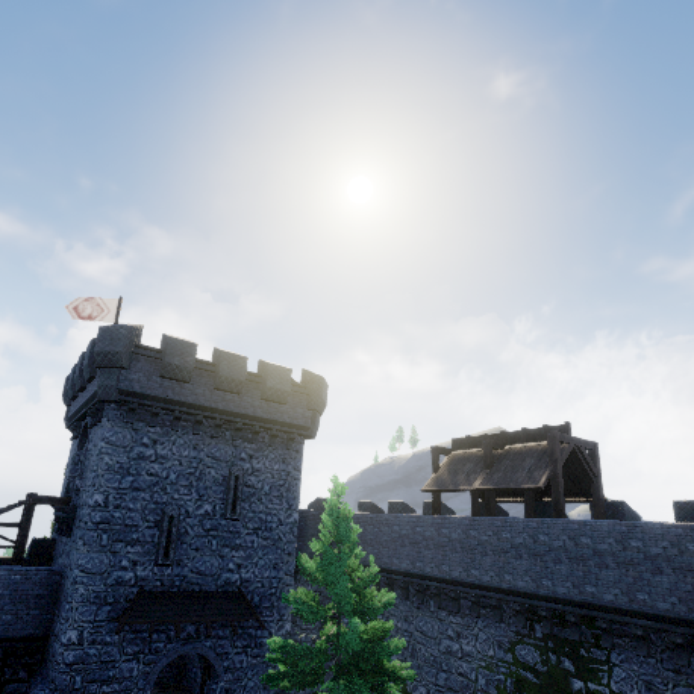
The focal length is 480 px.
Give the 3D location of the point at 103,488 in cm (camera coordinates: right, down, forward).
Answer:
(-988, 588, 1836)

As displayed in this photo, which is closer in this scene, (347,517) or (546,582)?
(347,517)

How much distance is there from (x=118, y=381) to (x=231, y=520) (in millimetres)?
8021

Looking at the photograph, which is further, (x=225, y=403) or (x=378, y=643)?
(x=225, y=403)

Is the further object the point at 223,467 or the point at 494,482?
the point at 223,467

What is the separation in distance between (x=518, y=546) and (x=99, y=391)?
57.9 feet

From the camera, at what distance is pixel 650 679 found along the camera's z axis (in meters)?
14.6

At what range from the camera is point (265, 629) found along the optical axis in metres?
20.9

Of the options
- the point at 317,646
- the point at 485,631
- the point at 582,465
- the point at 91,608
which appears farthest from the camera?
the point at 582,465

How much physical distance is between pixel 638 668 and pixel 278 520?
47.2ft

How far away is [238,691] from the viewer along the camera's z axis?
19435 mm

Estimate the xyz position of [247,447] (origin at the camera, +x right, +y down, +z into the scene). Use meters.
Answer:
(-4.87, 5.06, 22.77)

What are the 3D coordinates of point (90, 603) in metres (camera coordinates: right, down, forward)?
(-9.82, 9.93, 16.96)

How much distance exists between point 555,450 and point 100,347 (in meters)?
18.7

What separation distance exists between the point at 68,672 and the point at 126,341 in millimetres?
12613

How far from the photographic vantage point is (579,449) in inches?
805

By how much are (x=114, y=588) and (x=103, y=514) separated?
2894 mm

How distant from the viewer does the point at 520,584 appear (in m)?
17.9

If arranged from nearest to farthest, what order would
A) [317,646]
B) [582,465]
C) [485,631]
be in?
[317,646], [485,631], [582,465]

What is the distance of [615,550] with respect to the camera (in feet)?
52.2

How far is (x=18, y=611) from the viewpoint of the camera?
17.8 m

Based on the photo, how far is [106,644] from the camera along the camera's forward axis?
1693 cm

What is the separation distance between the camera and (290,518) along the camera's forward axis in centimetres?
2314
